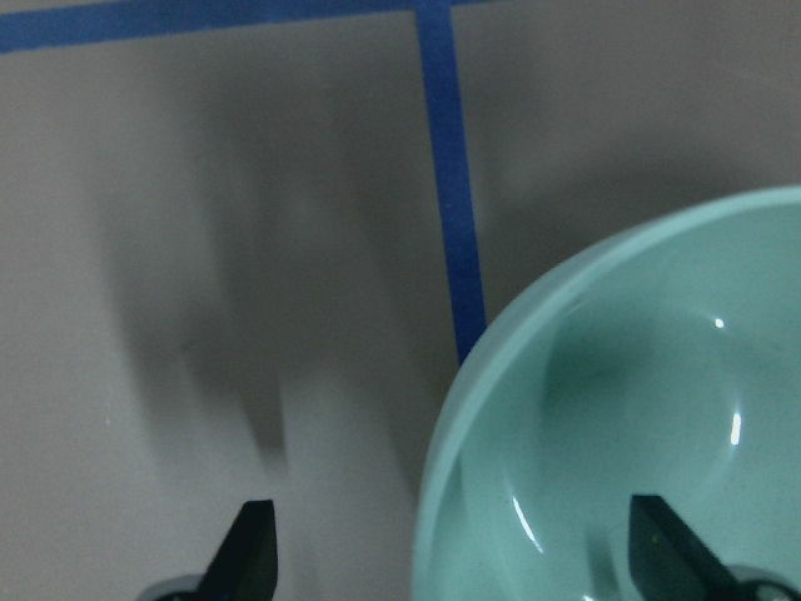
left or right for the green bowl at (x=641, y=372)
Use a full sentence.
For alignment with the green bowl, the direction of travel is right.
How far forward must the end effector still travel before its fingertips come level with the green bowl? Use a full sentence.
The forward distance from the fingertips along the approach axis to the green bowl is 1.7 cm.
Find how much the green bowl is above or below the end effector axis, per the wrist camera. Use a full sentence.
From the hand camera's perspective, the green bowl is offset from the gripper centerline by 3.5 cm up.
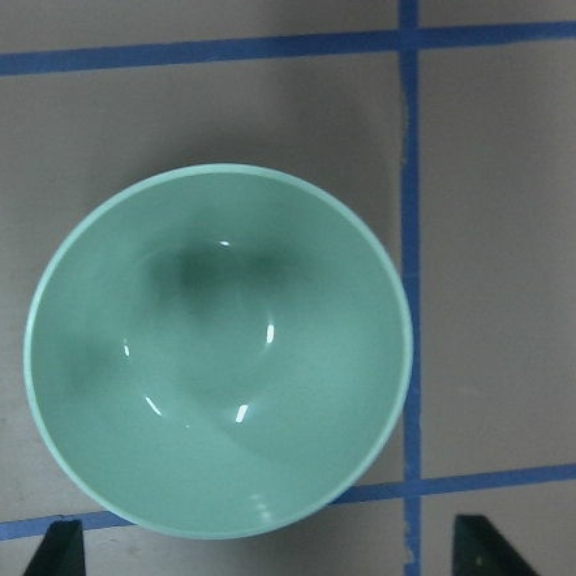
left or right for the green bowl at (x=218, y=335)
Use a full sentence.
For alignment with the green bowl, the direction of travel is left.
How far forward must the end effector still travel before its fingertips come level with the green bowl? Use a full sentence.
The forward distance from the fingertips along the approach axis to the green bowl is 15.1 cm.
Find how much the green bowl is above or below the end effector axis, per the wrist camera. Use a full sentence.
From the hand camera's perspective, the green bowl is offset from the gripper centerline by 3.0 cm up.
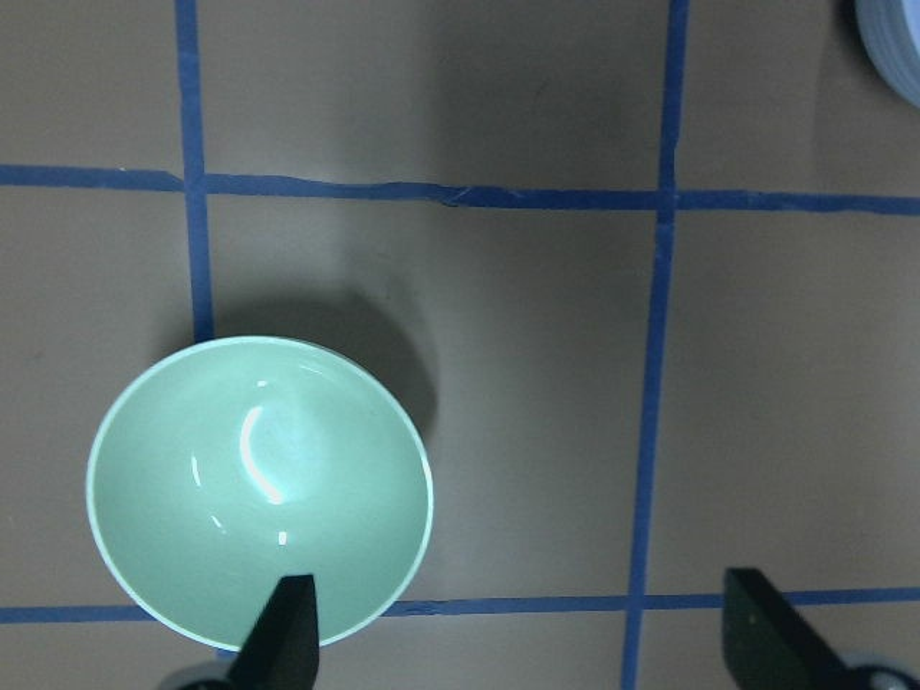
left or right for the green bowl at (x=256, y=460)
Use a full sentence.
For alignment with the green bowl, the direction of travel is left.
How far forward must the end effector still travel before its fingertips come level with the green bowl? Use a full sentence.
The forward distance from the fingertips along the approach axis to the green bowl is 19.7 cm.
